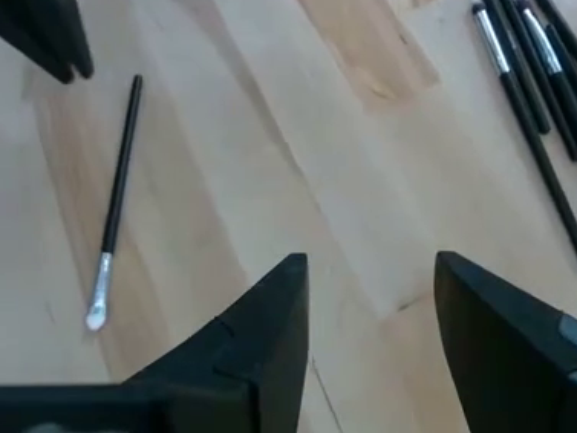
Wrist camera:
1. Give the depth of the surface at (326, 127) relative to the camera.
253 mm
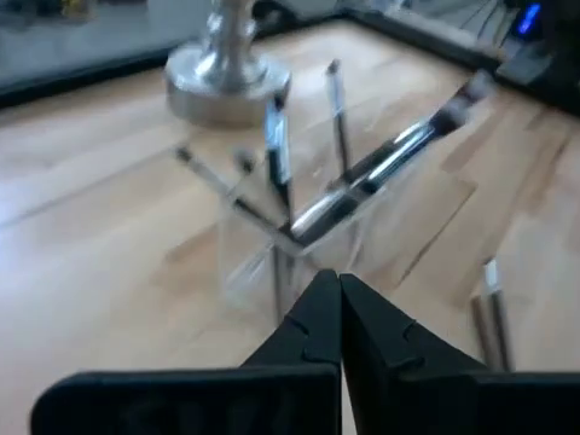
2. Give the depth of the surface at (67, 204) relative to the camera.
289 mm
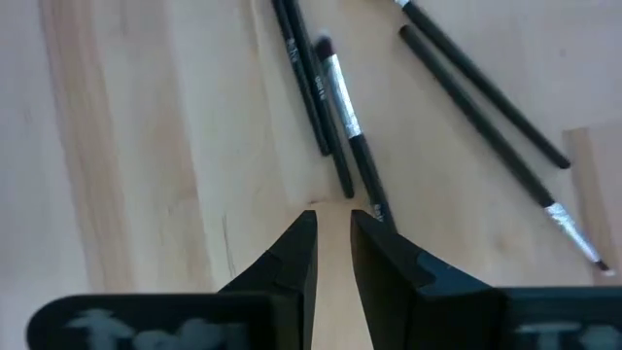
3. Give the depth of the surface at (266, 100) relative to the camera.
160 mm
